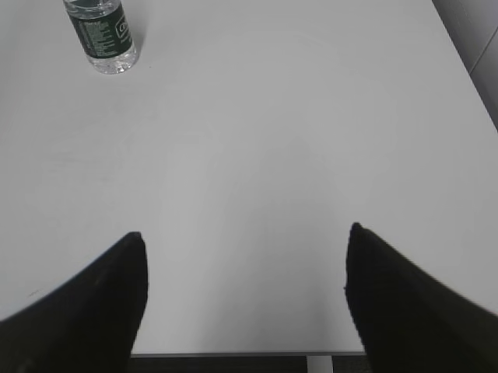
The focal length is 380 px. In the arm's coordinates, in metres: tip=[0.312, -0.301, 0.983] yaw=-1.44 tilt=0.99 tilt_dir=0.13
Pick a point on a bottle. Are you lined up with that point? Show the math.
Bottle: at (102, 35)
Spot straight below the gripper: (244, 350)
Gap right in the picture: about -0.156 m
Gap up in the picture: about 0.326 m
Picture right, in the arm's axes = (cos(yaw), sin(yaw)) = (cos(-1.44), sin(-1.44)) = (0.130, -0.991)
Picture up, in the arm's axes = (-sin(yaw), cos(yaw)) = (0.991, 0.130)
Move = gap right * picture right + gap up * picture up = -0.156 * (0.130, -0.991) + 0.326 * (0.991, 0.130) = (0.303, 0.197) m
New position = tip + move = (0.312, -0.301) + (0.303, 0.197) = (0.615, -0.104) m
Distance to move = sqrt(0.303^2 + 0.197^2) = 0.361 m
Lined up (within 0.02 m)? 0.361 >= 0.02, so no
